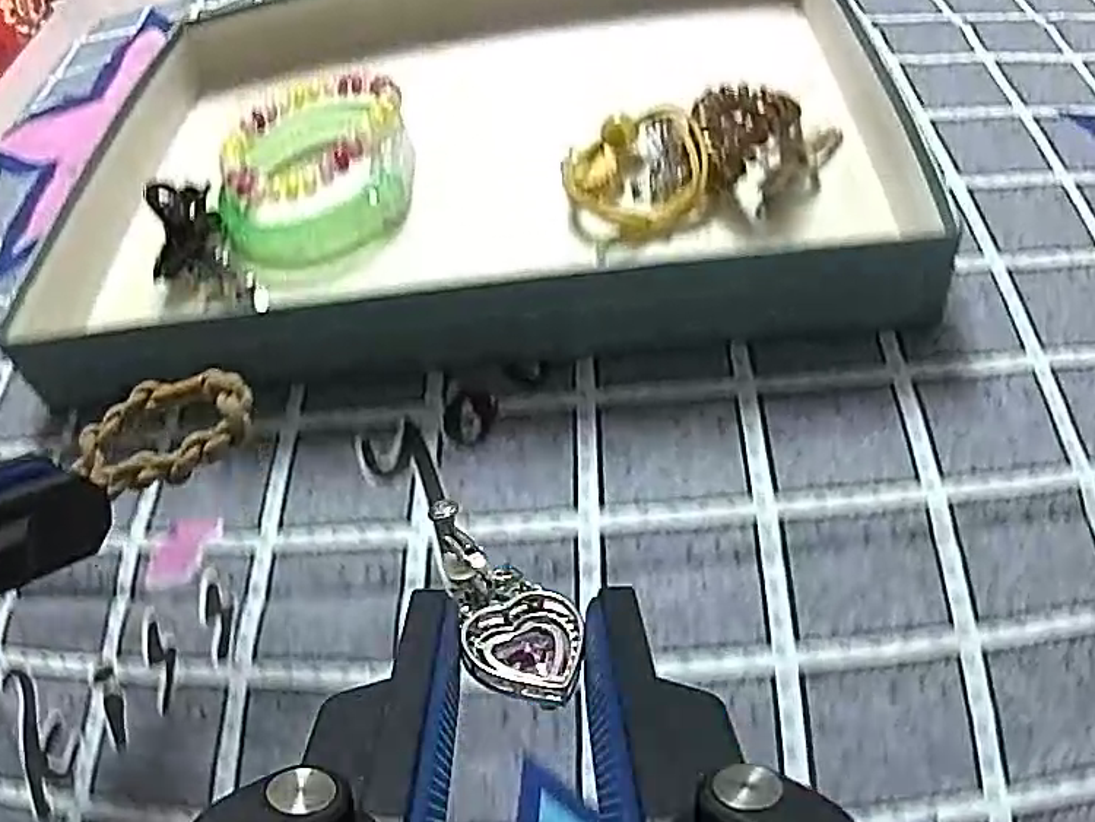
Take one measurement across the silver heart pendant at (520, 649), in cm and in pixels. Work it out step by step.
Real size ≈ 1.7 cm
Edges: (510, 693), (536, 587)
Size in the image = √((536 − 510)² + (693 − 587)²) = 109 px
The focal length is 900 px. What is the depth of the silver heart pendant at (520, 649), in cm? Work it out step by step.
Distance = focal length × real size ÷ size in the image = 900 × 1.7 ÷ 109 = 14.0 cm
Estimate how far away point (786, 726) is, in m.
0.18
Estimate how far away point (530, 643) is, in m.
0.13
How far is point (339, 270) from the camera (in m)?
0.29
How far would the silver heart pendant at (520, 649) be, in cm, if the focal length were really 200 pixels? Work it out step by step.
Distance = focal length × real size ÷ size in the image = 200 × 1.7 ÷ 109 = 3.1 cm
